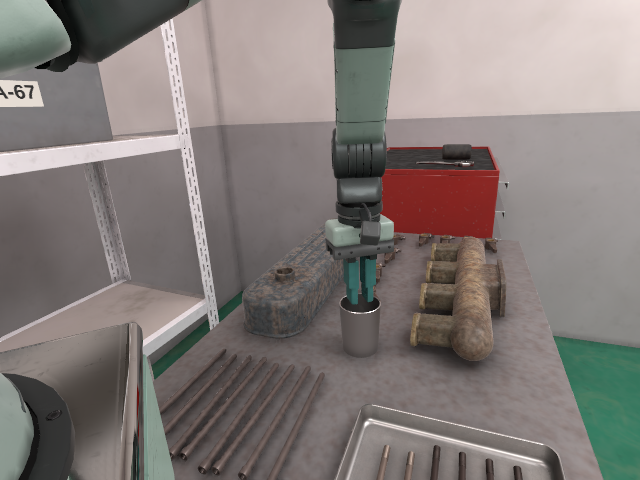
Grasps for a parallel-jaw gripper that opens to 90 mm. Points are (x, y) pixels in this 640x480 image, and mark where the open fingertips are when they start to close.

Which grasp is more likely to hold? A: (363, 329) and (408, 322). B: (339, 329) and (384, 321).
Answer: B

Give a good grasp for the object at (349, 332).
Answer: [[336, 325], [384, 325]]

